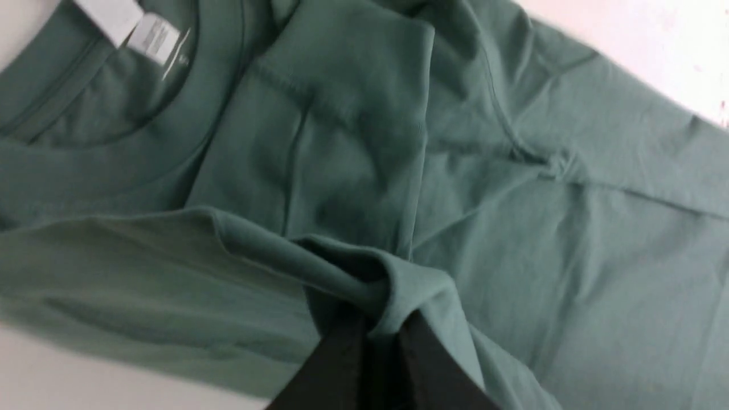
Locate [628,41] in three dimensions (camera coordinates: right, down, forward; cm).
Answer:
(20.4, -13.3, 40.4)

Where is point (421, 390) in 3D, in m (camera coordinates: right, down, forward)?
(0.008, 0.028, 0.079)

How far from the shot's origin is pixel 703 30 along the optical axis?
17.32 inches

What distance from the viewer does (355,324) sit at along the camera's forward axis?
0.102 meters

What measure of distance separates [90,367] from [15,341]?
0.036 meters

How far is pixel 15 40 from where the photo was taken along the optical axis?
0.247m

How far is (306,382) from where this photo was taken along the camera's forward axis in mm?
81

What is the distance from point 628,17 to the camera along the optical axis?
0.404 metres

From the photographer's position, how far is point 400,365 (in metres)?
0.090

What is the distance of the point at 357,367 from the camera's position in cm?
8.6

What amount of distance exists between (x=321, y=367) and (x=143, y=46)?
9.34 inches

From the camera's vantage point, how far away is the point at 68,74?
0.254 meters

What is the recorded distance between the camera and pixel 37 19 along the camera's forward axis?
251mm

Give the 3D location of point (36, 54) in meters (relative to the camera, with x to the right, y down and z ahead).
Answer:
(-0.159, -0.076, 0.248)
